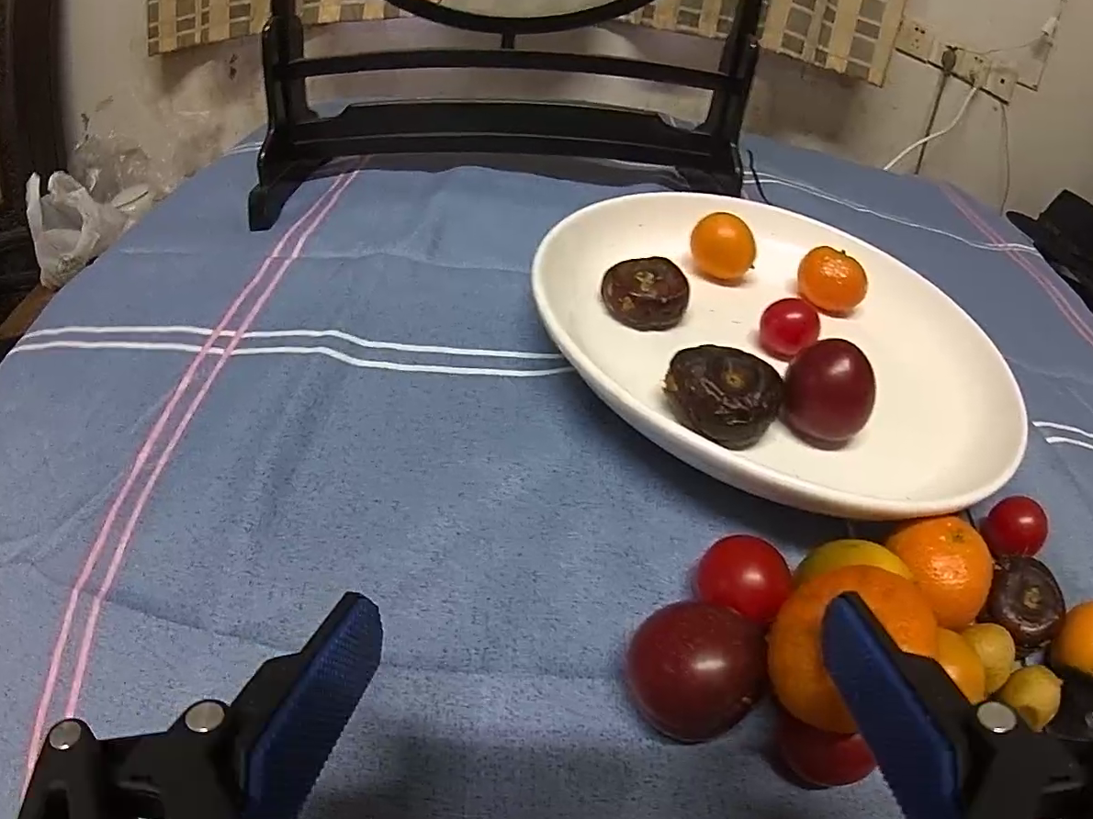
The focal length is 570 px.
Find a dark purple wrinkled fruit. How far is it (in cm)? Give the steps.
Position in the image: (646, 295)
Edge pixels: (601, 293), (689, 293)
Span in pixels = 689 - 601 = 88 px
Actual span ~ 4.2 cm
Distance = focal length * actual span / span in pixels = 570 * 4.2 / 88 = 27.2 cm
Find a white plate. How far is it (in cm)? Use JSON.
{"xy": [941, 440], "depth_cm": 24.2}
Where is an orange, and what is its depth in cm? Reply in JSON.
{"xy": [947, 555], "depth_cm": 16.2}
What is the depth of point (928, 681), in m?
0.076
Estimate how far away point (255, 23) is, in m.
0.683
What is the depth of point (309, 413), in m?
0.209
